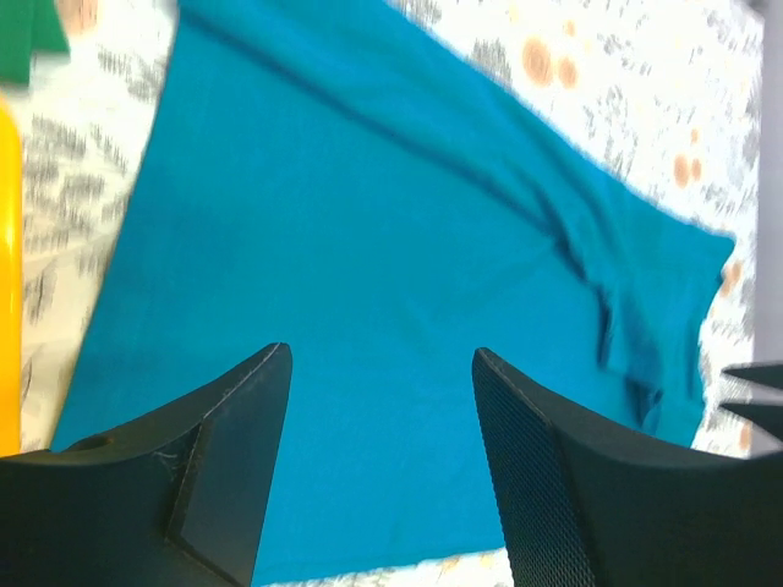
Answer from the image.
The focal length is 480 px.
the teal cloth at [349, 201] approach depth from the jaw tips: 13.6 cm.
